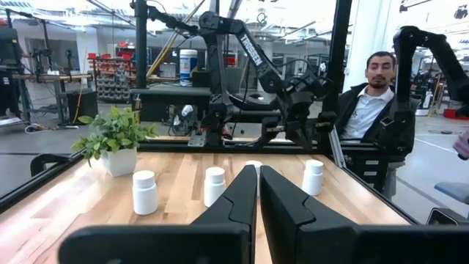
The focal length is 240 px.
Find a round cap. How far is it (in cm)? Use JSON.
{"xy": [143, 176], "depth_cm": 44.5}
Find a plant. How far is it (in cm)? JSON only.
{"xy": [119, 136], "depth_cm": 56.3}
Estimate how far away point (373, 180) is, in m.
0.855
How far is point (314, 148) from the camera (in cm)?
81.4
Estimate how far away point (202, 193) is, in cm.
53.7
